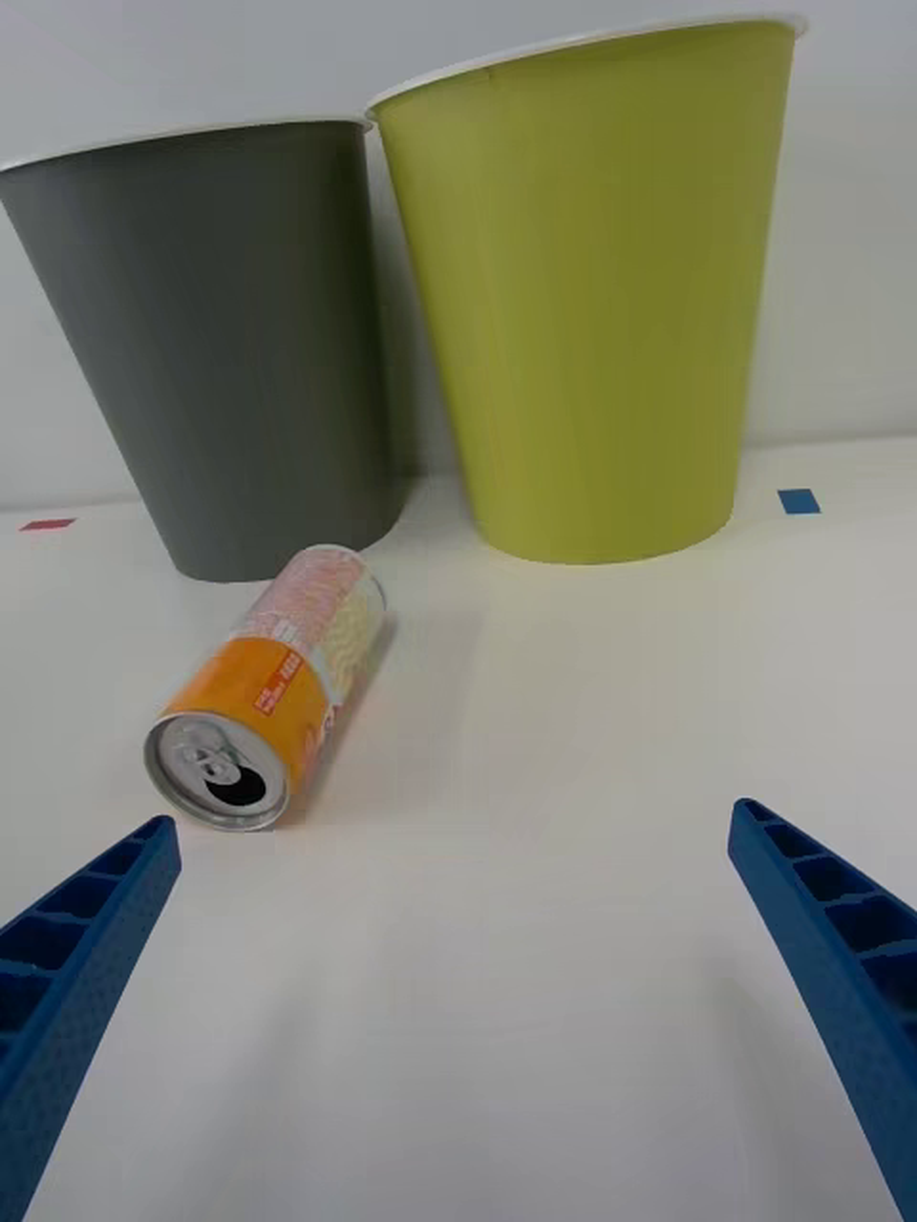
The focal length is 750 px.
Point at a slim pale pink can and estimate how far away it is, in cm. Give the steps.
Pixel: (274, 686)
Edge pixels: (224, 645), (328, 733)
Size in pixels = sqrt((328 - 224)**2 + (733 - 645)**2) = 136 px
Real size ~ 5.0 cm
Depth = focal length * real size / size in pixels = 750 * 5.0 / 136 = 27.6 cm
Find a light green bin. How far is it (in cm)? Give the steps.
Pixel: (595, 293)
Edge pixels: (575, 42), (700, 540)
Size in pixels = sqrt((700 - 575)**2 + (540 - 42)**2) = 513 px
Real size ~ 23.5 cm
Depth = focal length * real size / size in pixels = 750 * 23.5 / 513 = 34.4 cm
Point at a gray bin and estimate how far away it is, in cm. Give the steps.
Pixel: (230, 346)
Edge pixels: (178, 135), (257, 579)
Size in pixels = sqrt((257 - 178)**2 + (579 - 135)**2) = 451 px
Real size ~ 22.6 cm
Depth = focal length * real size / size in pixels = 750 * 22.6 / 451 = 37.6 cm
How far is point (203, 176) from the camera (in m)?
0.333
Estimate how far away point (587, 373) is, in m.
0.350
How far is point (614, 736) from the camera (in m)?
0.281
